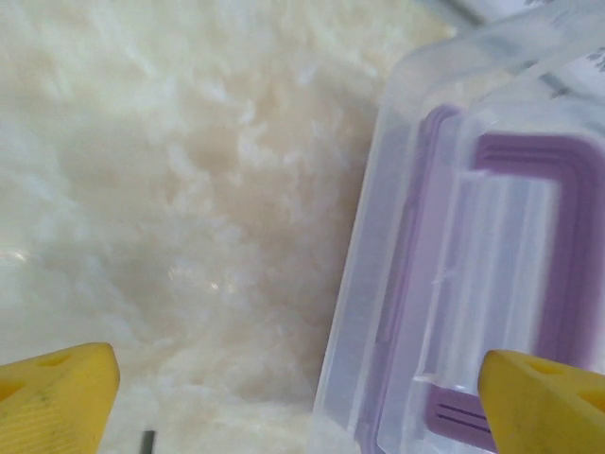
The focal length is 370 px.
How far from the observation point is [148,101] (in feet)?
0.785

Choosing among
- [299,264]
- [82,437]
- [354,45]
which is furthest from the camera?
[354,45]

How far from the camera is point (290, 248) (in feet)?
0.965

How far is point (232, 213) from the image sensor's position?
0.270m

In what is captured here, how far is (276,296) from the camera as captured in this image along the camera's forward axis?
28.9 centimetres

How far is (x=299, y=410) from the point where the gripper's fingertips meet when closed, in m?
0.237

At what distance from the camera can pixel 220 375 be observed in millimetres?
268

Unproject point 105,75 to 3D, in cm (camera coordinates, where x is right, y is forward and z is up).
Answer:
(-11.7, 22.6, 9.5)

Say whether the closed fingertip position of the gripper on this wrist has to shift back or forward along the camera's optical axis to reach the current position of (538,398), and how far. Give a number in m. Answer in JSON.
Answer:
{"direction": "back", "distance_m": 0.021}

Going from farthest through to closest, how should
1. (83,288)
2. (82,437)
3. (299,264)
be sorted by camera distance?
(299,264) → (83,288) → (82,437)

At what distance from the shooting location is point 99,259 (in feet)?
0.748

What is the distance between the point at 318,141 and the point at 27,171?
0.199 m

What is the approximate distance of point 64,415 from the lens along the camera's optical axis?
0.075 m

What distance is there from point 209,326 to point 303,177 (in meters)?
0.134

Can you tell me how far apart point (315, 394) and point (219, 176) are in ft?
0.636

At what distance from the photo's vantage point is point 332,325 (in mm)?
309

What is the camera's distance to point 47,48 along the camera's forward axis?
212 mm

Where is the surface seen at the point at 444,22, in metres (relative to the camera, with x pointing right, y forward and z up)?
(0.152, 0.378, 0.213)

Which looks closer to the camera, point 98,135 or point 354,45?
point 98,135

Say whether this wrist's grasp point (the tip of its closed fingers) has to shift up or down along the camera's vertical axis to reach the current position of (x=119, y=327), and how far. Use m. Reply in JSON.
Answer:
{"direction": "down", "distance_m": 0.028}

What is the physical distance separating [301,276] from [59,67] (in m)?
0.212

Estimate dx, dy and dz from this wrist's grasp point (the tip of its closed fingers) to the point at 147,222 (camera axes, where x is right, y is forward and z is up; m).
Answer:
(-0.097, 0.148, 0.039)

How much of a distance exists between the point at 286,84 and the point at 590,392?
269 millimetres

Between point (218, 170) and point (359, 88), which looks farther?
point (359, 88)

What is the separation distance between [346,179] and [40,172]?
21.9 cm

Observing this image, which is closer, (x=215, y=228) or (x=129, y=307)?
(x=129, y=307)

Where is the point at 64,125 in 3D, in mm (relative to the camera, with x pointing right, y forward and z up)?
(-136, 217, 62)
